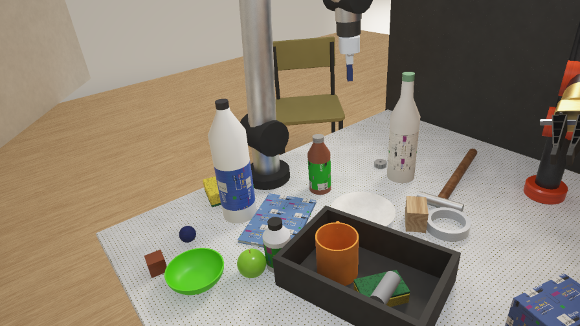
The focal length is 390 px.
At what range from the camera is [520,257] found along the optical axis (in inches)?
32.56

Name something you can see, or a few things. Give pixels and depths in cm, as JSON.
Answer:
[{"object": "bottle", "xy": [404, 134], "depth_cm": 102.4}, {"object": "cube", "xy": [155, 263], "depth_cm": 84.2}, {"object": "book", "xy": [280, 207], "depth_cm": 102.4}]

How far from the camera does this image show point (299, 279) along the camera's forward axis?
0.752 meters

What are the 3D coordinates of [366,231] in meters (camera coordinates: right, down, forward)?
(0.166, 0.147, 0.852)

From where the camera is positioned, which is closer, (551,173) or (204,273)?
(204,273)

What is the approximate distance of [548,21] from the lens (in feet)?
3.303

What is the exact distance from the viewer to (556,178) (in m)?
0.951

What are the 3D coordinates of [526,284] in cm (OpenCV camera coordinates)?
(45.9, 23.7, 76.5)

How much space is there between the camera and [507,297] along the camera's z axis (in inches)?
29.21

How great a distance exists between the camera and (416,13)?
130.1 cm

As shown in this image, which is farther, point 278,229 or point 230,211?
point 230,211

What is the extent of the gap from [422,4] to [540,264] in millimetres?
861

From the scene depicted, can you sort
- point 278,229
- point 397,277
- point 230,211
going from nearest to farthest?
point 397,277, point 278,229, point 230,211

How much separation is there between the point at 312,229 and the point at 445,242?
30.2 centimetres

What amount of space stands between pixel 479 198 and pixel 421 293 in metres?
0.380

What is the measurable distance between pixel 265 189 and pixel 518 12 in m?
0.835

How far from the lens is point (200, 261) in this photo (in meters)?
0.868

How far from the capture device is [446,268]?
718 millimetres
